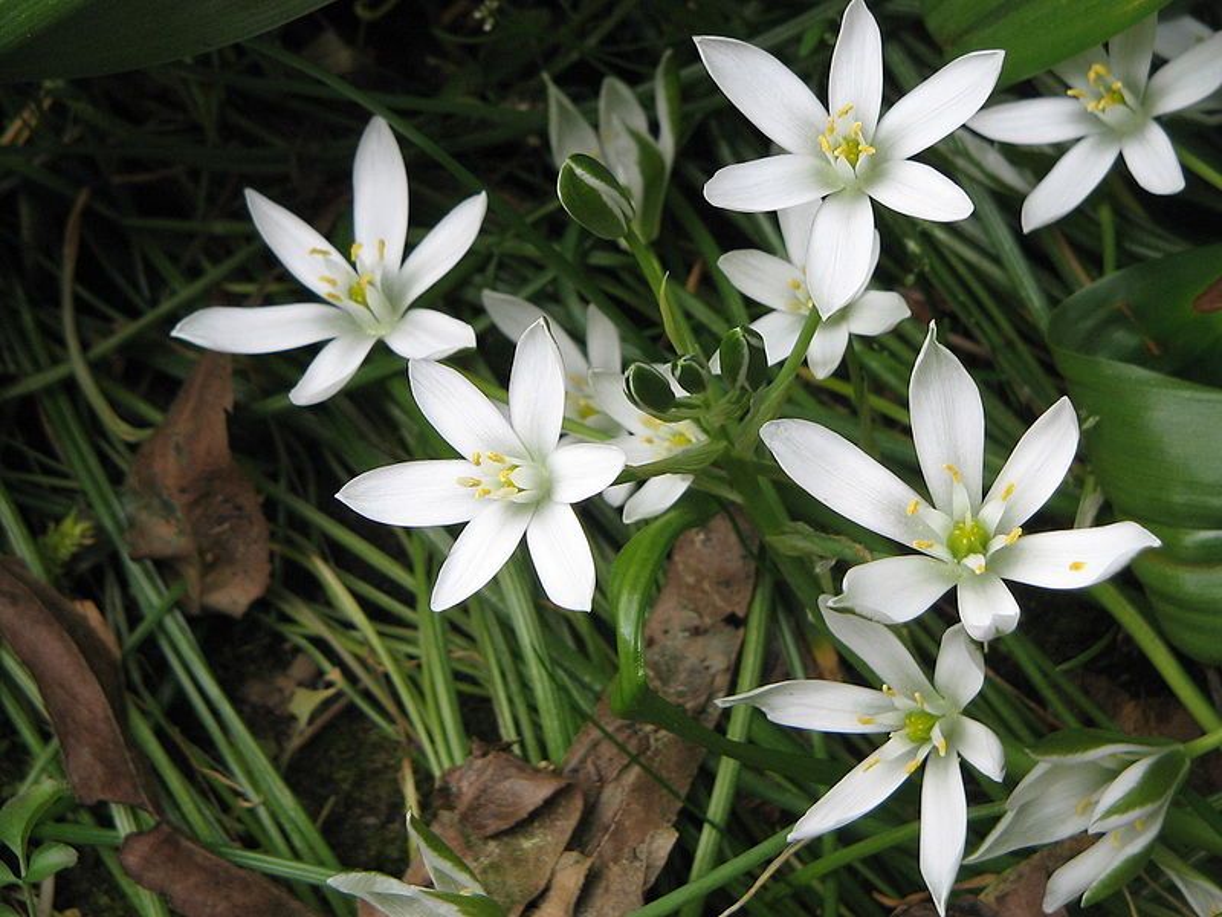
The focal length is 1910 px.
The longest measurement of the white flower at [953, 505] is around 3.8 cm.
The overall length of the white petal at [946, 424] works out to 1.9 cm.
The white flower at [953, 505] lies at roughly 19.2 cm from the camera.
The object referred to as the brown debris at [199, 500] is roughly 3.0 cm long.
